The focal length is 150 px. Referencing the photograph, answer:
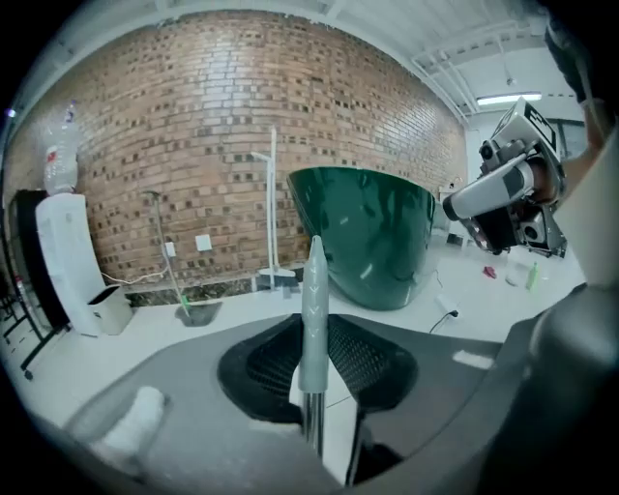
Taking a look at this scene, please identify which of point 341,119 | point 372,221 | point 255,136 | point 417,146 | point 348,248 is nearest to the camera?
point 372,221

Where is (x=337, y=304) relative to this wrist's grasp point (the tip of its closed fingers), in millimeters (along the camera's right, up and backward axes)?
(139, -312, -739)

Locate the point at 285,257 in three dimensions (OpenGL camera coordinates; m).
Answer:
(-0.190, -0.094, -1.007)

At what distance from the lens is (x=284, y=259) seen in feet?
3.313

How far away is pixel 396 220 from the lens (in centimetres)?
41.2

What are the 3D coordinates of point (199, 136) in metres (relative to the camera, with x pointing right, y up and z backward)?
(-0.660, 0.628, -0.609)

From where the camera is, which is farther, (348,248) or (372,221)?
(348,248)

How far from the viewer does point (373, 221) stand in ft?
1.400

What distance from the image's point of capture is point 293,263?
1042mm

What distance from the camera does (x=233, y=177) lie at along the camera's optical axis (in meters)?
0.756

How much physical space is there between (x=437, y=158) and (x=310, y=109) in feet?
6.211

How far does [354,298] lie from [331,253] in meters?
0.337

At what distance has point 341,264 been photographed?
0.602 metres

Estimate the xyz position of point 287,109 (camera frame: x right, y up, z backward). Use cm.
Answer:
(-16.6, 88.4, -75.1)

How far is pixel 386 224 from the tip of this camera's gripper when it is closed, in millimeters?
399

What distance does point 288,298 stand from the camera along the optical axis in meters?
0.778

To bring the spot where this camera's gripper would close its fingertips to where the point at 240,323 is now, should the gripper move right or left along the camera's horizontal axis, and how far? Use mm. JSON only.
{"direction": "left", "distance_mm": 391}

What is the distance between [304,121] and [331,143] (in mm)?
244

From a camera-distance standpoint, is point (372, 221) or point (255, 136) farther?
point (255, 136)

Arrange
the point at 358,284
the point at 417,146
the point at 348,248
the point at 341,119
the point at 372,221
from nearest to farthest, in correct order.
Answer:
the point at 372,221 < the point at 348,248 < the point at 358,284 < the point at 341,119 < the point at 417,146

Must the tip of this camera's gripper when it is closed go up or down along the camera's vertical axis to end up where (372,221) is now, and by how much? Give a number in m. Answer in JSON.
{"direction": "up", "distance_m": 0.122}

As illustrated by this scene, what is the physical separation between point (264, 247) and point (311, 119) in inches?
37.17

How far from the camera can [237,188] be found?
78.1 centimetres

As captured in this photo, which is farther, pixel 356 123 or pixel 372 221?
pixel 356 123

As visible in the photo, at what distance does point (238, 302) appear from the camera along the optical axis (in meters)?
0.840

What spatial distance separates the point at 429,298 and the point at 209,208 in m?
1.498

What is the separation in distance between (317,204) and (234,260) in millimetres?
694
